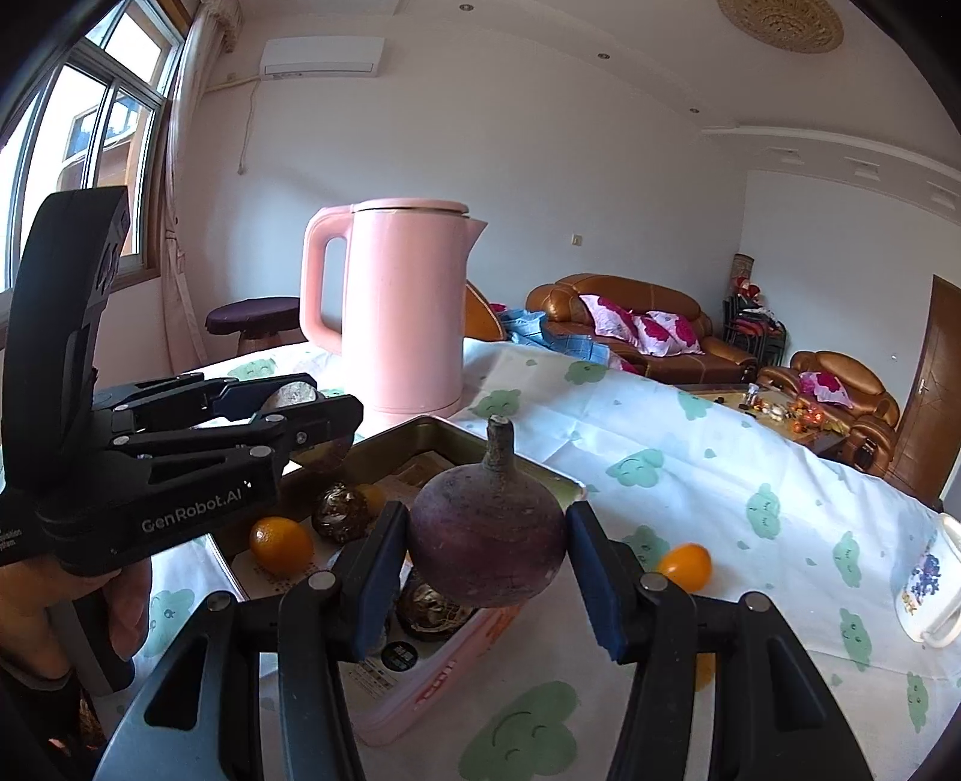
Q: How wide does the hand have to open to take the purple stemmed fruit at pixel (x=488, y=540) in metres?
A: 0.047 meters
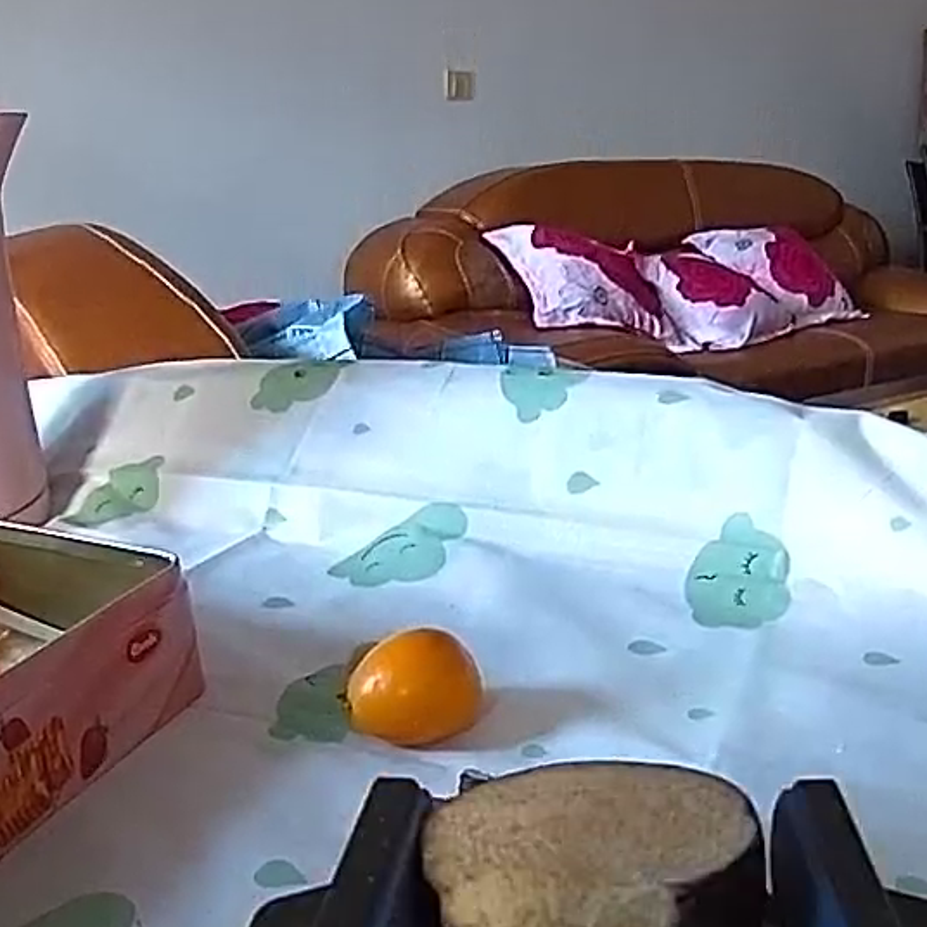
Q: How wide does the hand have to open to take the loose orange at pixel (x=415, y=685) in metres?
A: 0.044 meters
